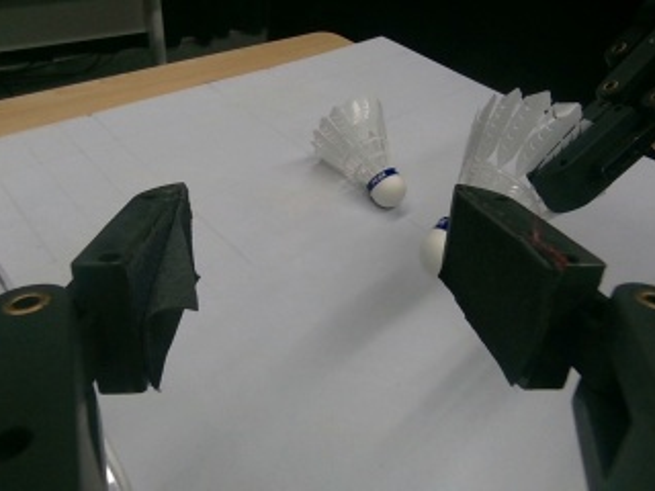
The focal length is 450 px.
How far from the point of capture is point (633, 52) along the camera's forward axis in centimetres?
19.0

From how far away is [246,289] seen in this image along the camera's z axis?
0.852 feet

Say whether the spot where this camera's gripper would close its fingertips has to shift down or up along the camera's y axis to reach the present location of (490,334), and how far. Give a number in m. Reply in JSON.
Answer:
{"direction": "down", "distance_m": 0.023}

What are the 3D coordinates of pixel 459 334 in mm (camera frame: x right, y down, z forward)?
(76, 52, 263)

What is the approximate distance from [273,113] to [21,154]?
0.690ft

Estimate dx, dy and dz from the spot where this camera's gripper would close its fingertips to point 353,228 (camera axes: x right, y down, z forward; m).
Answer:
(0.020, -0.008, 0.207)

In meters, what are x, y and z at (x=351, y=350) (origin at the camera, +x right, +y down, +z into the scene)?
(0.012, 0.057, 0.242)

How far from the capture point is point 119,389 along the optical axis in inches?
3.09

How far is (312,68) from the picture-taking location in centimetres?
49.8

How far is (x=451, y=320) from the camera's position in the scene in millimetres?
269

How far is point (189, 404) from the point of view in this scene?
8.04 inches

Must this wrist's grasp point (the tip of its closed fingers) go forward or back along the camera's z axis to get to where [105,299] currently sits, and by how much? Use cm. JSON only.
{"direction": "back", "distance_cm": 3.5}

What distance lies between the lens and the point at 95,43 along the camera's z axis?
5.771 ft

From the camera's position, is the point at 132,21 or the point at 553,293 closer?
the point at 553,293

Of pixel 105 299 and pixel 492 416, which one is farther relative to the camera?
pixel 492 416

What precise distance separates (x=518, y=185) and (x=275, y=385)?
0.143 m

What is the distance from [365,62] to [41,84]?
1686 millimetres

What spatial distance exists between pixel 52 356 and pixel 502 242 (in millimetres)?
81

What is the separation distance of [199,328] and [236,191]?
0.402 feet

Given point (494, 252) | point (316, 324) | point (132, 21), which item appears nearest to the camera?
point (494, 252)

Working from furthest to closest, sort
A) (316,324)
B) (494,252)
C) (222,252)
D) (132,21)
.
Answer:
(132,21)
(222,252)
(316,324)
(494,252)

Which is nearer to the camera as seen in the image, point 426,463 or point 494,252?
point 494,252

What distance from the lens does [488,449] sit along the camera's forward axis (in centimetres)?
21.6

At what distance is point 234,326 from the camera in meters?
0.239

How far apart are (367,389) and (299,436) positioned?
43 millimetres

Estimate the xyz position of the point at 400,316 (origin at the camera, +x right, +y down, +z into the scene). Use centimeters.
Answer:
(4.2, 4.2, 26.5)

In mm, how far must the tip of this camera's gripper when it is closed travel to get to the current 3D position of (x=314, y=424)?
134
